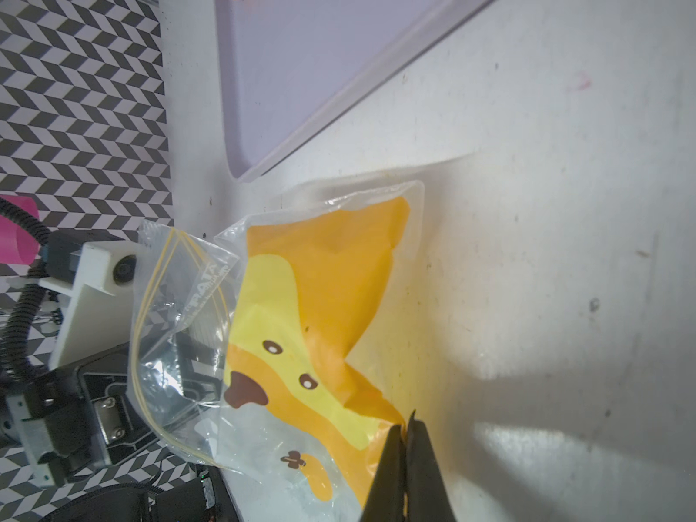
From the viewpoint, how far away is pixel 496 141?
2.85 inches

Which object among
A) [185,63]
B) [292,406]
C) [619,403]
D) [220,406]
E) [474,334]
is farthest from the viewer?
[185,63]

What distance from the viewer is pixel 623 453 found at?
5.7 cm

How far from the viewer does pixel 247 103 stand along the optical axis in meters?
0.21

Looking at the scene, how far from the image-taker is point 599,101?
0.179 feet

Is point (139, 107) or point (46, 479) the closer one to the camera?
point (46, 479)

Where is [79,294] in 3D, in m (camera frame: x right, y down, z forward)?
(-0.177, 0.021, 0.218)

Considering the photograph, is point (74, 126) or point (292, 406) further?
point (74, 126)

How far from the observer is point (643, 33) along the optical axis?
0.161 ft

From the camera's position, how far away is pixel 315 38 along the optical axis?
0.14 metres

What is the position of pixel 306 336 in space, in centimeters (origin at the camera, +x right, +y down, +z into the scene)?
(-1.2, 2.3, 9.6)

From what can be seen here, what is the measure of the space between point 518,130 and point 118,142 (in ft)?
2.39

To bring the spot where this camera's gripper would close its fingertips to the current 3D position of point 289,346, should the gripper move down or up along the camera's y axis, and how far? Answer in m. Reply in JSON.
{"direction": "up", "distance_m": 0.026}

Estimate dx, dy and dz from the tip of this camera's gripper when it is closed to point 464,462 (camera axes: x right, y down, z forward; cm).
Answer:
(2.4, 1.1, 0.2)

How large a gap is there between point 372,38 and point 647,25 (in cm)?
8.0

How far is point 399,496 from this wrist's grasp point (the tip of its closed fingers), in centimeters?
3.0

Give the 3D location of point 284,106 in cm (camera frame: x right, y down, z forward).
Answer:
(-3.3, -7.7, 16.4)

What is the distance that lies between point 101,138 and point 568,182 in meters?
0.75

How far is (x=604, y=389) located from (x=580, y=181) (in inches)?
1.73

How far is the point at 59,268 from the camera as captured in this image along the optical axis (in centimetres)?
22.3

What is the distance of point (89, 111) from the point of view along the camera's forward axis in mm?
581

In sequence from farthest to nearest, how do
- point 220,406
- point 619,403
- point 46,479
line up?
1. point 46,479
2. point 220,406
3. point 619,403

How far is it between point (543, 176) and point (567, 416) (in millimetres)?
56

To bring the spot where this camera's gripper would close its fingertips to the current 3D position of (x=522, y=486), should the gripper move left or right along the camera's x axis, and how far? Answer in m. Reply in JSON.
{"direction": "right", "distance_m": 0.035}

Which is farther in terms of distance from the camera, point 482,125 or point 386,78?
point 386,78

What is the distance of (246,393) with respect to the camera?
12.4 centimetres

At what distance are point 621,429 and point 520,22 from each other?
0.297 ft
